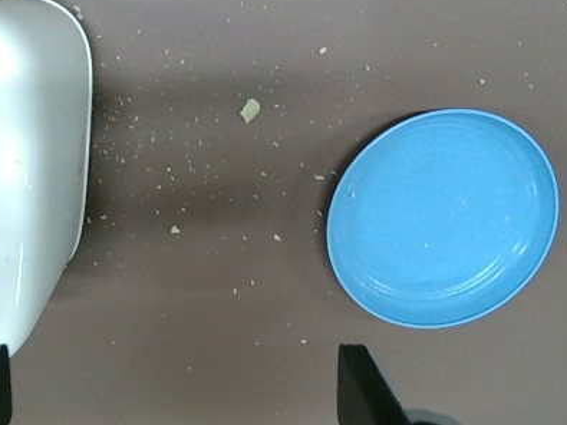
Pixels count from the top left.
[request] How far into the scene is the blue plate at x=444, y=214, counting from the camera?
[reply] About 48.3 centimeters.
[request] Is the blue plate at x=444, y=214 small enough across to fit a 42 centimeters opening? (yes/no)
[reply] yes
